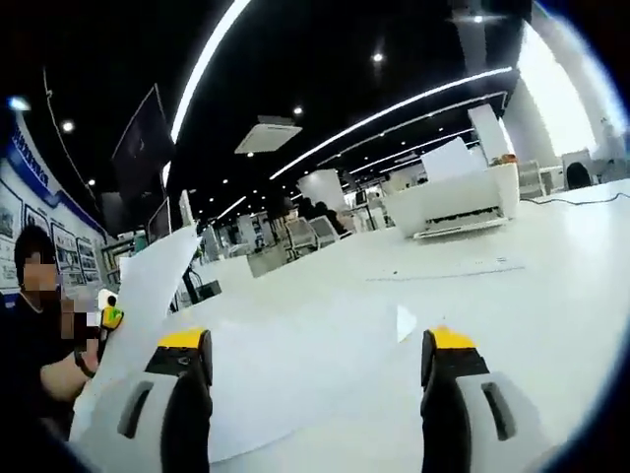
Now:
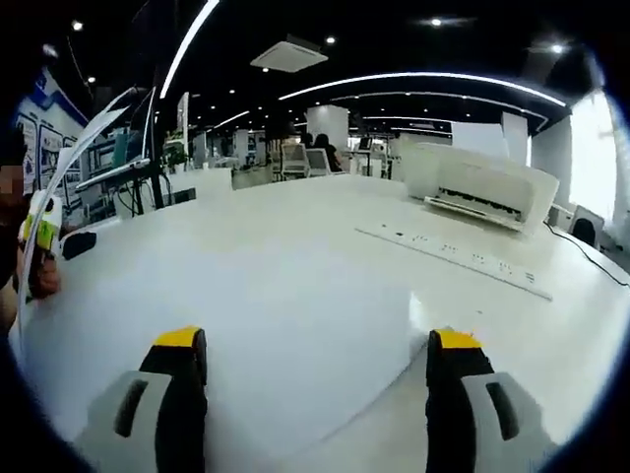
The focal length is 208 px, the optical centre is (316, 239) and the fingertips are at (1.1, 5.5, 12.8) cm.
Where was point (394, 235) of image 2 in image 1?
[392, 274]
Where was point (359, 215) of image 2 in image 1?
[364, 269]
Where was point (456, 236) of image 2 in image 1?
[447, 254]
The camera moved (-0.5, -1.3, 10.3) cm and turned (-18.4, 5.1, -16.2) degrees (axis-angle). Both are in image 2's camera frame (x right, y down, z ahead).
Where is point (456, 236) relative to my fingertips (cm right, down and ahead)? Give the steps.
Match in image 1: (447, 254)
Lens distortion: too large to triangulate
Depth ≈ 26.4 cm
Right of the camera ≈ 21.3 cm
Down from the camera ≈ -0.5 cm
Offset = (right, down, depth) − fingertips = (21.3, -0.5, 26.4) − (1.1, 5.5, 12.8) = (20.2, -6.0, 13.6) cm
Between the fingers? no
